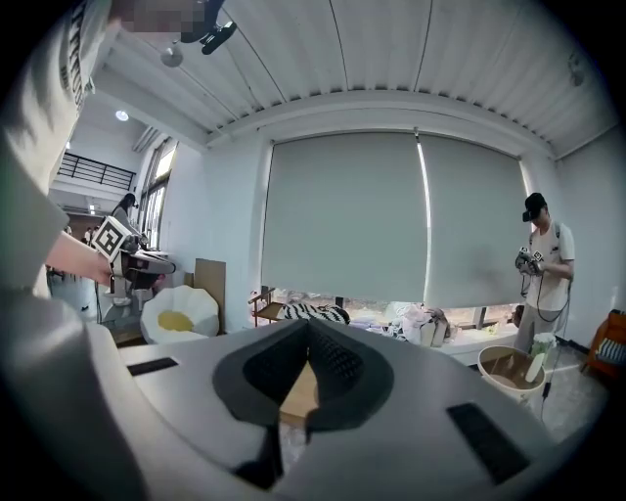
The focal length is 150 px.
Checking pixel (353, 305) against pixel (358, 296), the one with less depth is pixel (358, 296).
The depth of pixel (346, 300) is 1.67 meters.
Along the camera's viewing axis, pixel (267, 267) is 1.65 meters out.
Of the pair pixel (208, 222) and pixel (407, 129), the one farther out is pixel (208, 222).
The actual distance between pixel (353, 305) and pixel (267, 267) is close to 1.13 meters.
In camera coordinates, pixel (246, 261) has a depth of 1.50 meters.
